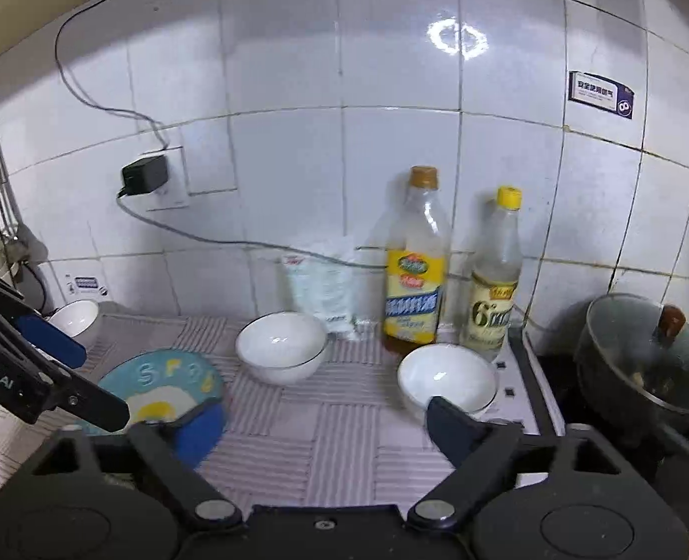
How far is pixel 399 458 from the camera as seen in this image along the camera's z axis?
0.370 meters

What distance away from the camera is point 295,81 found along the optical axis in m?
0.429

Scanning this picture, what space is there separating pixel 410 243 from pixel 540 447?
387 mm

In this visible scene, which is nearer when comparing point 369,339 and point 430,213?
point 430,213

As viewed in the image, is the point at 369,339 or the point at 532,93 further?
the point at 369,339

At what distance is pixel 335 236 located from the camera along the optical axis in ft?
1.749

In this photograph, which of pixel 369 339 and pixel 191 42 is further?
pixel 369 339

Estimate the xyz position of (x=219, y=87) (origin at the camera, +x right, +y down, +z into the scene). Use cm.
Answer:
(-16.4, -26.7, 43.4)

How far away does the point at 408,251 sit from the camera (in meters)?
0.452

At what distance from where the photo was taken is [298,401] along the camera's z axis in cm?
44.8

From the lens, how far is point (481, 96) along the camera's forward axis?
0.419 meters

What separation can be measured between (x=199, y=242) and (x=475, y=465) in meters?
0.557

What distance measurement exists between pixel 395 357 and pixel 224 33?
1.691 feet

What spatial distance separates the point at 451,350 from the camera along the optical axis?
0.448 m

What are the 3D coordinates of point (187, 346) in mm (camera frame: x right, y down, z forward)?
(-249, 102, 545)

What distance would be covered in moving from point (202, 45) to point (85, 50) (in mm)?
218

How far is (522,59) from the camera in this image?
0.384 metres

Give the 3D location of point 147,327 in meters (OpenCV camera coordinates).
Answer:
(-0.350, 0.077, 0.588)

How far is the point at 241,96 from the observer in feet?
1.447

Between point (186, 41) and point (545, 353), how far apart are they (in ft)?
2.498

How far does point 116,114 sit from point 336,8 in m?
0.354
